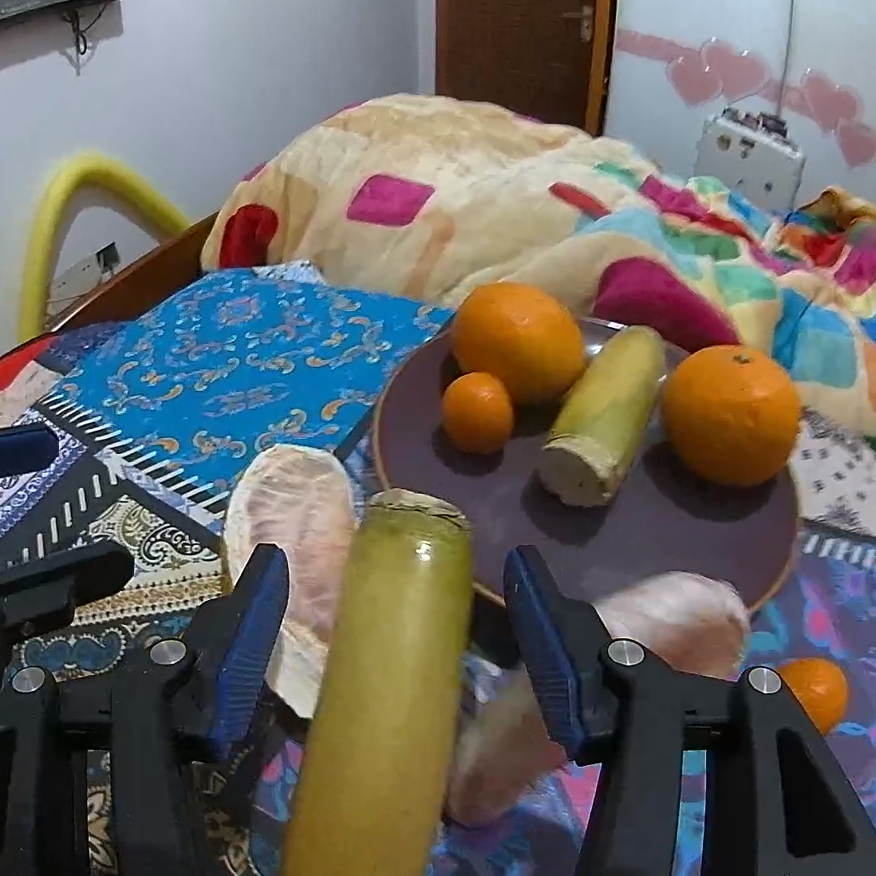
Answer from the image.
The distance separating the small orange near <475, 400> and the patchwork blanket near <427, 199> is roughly 0.407 metres.
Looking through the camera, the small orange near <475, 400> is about 0.190 metres away.
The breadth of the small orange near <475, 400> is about 0.028 metres.
